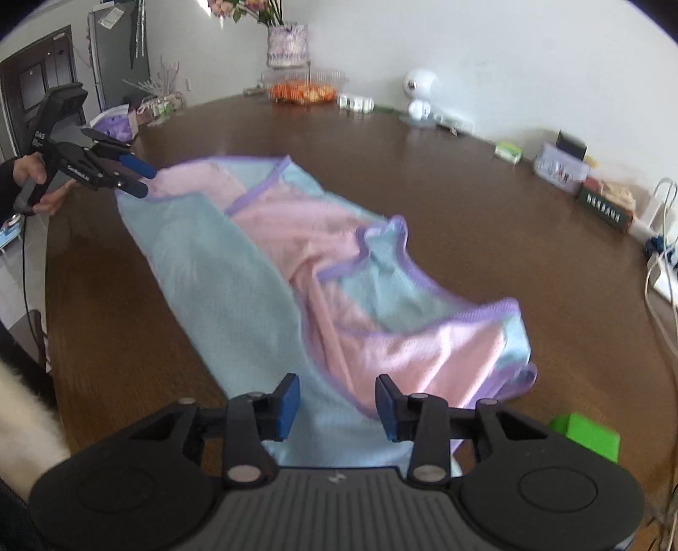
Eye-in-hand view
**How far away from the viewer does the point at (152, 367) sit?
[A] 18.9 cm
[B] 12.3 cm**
A

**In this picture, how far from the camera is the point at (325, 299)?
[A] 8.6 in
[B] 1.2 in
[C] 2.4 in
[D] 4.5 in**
A

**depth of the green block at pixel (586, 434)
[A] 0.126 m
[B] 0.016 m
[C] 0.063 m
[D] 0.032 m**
A

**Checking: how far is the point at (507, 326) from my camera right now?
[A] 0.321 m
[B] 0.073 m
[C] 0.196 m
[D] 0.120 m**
C

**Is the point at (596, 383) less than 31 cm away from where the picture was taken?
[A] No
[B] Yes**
B

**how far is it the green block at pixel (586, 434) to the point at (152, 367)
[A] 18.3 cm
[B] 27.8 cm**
B

